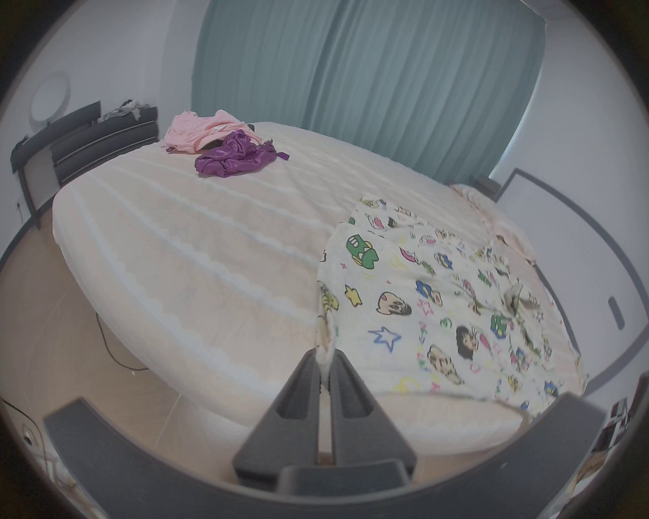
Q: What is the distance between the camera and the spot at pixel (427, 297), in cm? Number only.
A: 21.4
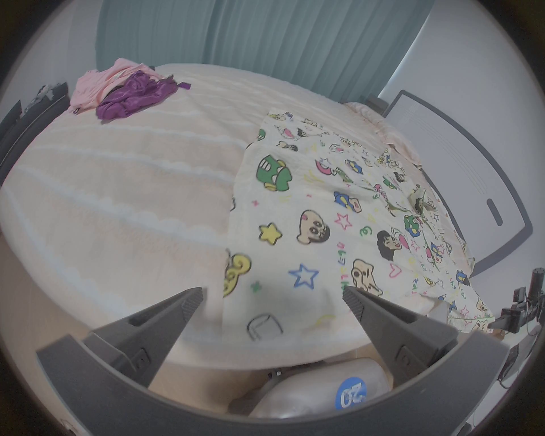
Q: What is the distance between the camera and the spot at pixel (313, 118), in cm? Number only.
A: 40.5
